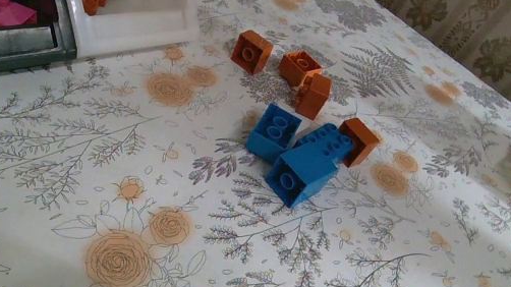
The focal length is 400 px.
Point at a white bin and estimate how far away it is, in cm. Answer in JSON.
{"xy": [154, 12], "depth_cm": 34.5}
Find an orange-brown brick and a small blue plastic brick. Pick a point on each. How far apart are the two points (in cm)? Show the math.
Orange-brown brick: pixel (252, 49), depth ≈ 39.5 cm
Small blue plastic brick: pixel (271, 135), depth ≈ 32.5 cm
Gap across the image ≈ 9.3 cm
Depth gap = 39.5 − 32.5 = 7.0 cm
Total distance = √(gap across the image² + depth gap²) = √(9.3² + 7.0²) = 11.6 cm
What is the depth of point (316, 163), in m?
0.304
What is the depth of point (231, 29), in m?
0.459
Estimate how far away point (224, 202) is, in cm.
29.5
